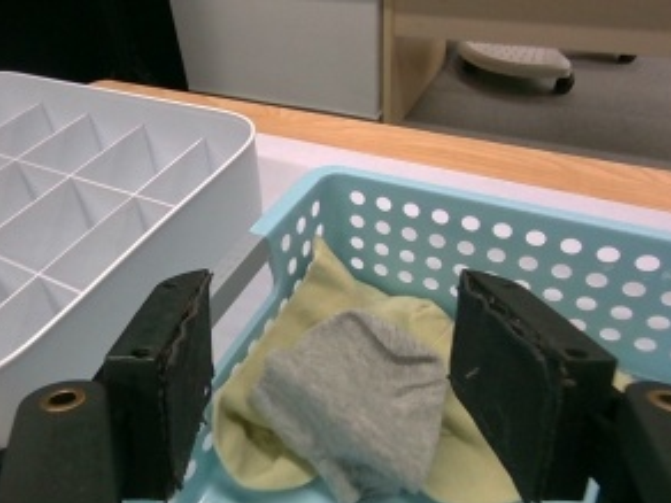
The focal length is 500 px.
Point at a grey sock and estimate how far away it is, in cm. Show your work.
Location: (348, 396)
Opposite edges: (304, 338), (426, 470)
Size in the image = √((426 - 304)² + (470 - 338)²) = 180 px
Real size ≈ 8.1 cm
Depth = focal length · real size / size in the image = 500 · 8.1 / 180 = 22.5 cm
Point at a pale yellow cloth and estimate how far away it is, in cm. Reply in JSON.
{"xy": [469, 483], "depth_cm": 21.4}
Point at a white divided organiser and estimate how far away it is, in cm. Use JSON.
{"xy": [74, 189], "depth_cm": 35.0}
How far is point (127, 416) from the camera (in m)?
0.072
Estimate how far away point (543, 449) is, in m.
0.072
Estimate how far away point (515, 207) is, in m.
0.227
